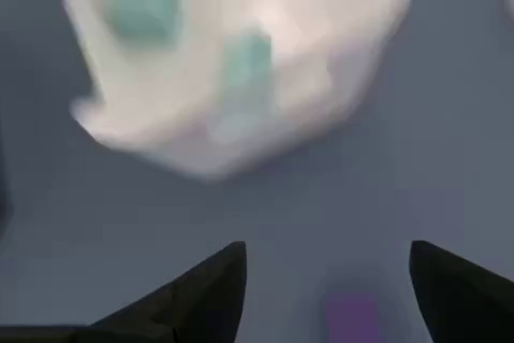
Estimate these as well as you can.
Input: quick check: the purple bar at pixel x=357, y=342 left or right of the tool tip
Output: Right, judging by the image.
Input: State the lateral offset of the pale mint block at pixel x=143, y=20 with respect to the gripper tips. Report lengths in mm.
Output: About 100 mm left.
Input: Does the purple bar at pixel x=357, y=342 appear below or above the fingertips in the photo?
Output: In the photo, the purple bar at pixel x=357, y=342 is below the fingertips.
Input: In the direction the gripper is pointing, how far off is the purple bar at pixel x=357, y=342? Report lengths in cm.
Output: Approx. 2.8 cm.
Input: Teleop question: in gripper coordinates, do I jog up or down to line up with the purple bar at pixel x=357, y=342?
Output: Shift down.
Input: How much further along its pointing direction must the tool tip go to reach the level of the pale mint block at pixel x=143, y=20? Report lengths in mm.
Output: Something like 129 mm.
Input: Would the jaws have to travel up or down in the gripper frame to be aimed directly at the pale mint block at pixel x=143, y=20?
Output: Move the gripper up.
